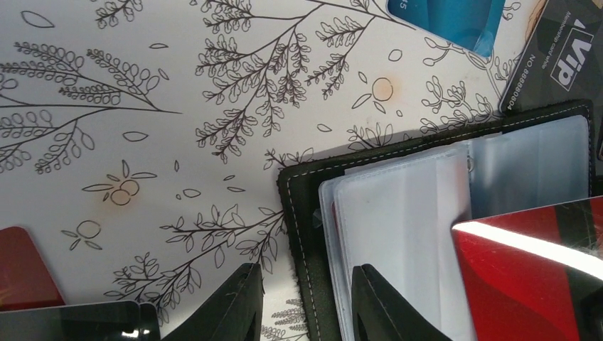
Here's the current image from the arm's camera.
Prompt: Turning the photo 90 degrees so its left edge becomes the bottom, would the red VIP card at (28, 287) be above or below the gripper?
Response: below

Prompt: With the camera held level facing north, which way from centre lies the red VIP card at (28, 287), east or west?
Response: west

Prompt: Suppose the image is mirrored across its horizontal midline. Is the large blue VIP card at (463, 20) then left or right of centre?
Response: right

Prompt: If only the left half of the picture were kept, would the large blue VIP card at (463, 20) be cropped out?
Response: yes

